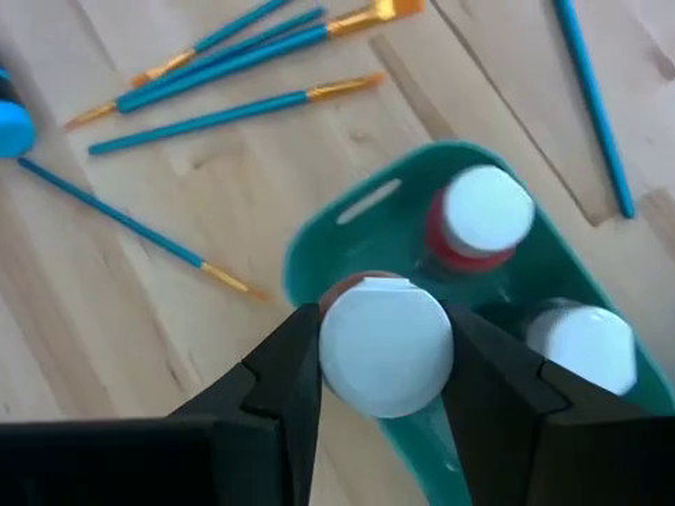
Question: how much do we shift the wrist sideways to center the fingers on the white-capped paint tube at pixel 387,345
Report lengths in cm.
Answer: 0.2 left

Question: What forward advance puts the fingertips level with the teal tray at pixel 362,211 in cm? Leave out the unit.
Answer: 10.2

Question: Tell me the sideways offset of the teal tray at pixel 362,211 relative to the end effector. Report lengths in cm.
Answer: 0.3 left

